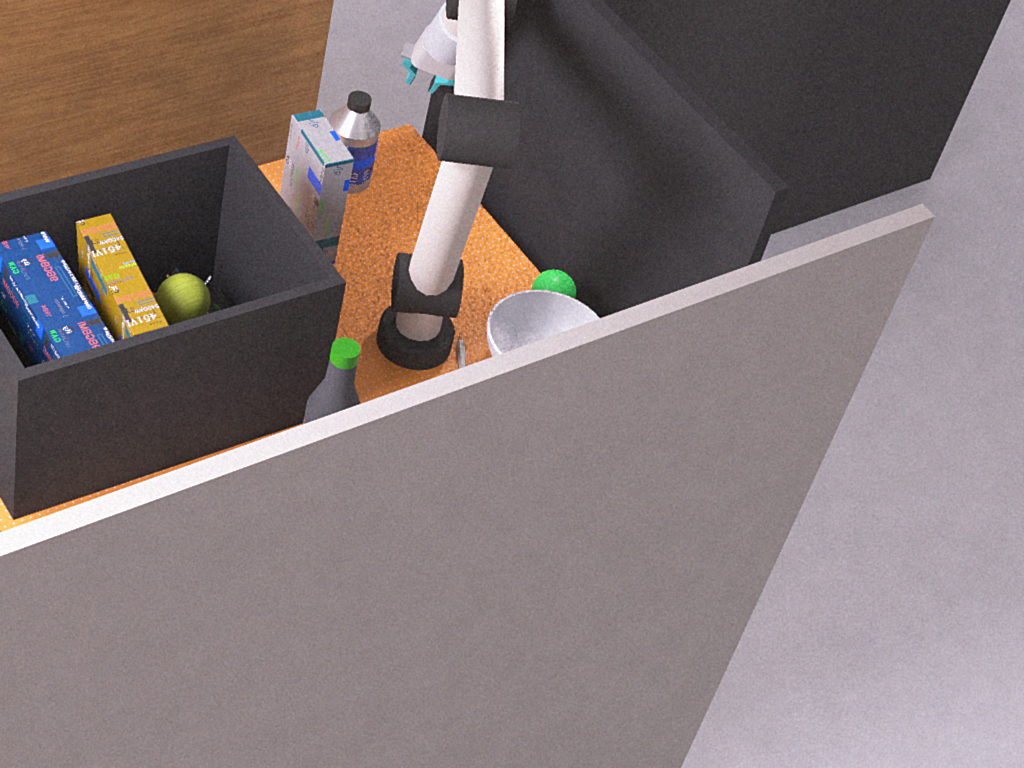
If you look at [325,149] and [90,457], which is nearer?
[90,457]

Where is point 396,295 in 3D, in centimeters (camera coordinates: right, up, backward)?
(-13.5, 10.3, -239.0)

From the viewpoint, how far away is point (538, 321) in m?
2.535

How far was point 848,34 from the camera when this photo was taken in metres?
3.716

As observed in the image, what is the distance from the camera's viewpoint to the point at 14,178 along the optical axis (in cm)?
276.1

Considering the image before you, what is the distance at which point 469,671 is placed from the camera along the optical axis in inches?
84.30

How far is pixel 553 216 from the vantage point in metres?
2.630

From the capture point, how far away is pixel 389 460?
175.3 cm

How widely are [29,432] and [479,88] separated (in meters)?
0.590

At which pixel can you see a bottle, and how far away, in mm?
(358, 137), 2595 mm

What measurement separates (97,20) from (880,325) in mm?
1132

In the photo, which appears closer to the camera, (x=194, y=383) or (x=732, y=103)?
(x=194, y=383)

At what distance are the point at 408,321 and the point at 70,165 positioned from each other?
2.123 ft

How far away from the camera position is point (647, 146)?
2.421 meters

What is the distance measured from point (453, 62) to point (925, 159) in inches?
74.83

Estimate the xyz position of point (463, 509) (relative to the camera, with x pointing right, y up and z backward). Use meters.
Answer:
(-0.045, -0.116, -1.889)

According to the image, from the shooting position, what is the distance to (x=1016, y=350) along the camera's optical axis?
156.65 inches

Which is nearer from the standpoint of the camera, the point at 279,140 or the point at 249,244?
the point at 249,244
